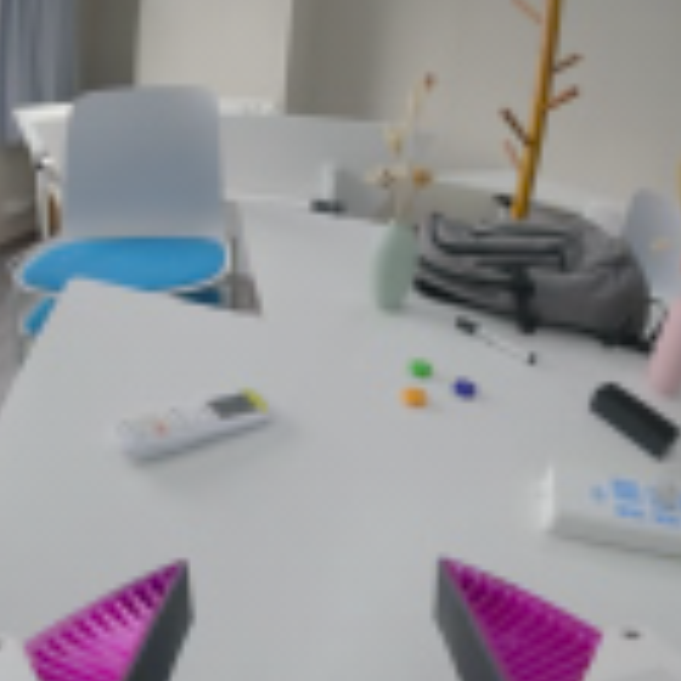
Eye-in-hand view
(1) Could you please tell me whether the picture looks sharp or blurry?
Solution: The picture looks rather blurry, with little fine detail.
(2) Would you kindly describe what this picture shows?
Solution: A gripper with magenta ridged pads reaches over a white table holding a remote control, a marker, a green vase, a gray backpack and a few small colorful items, with a blue-seated chair nearby.
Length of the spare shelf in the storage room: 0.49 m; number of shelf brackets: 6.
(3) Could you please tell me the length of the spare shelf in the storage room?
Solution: 0.49 m
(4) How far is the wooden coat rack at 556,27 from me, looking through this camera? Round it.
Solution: 4 ft
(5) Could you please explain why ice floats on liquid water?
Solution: Ice floats because it is less dense than liquid water.
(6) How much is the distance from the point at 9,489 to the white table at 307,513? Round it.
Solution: 1 ft
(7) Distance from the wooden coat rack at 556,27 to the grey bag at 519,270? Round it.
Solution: 3 ft
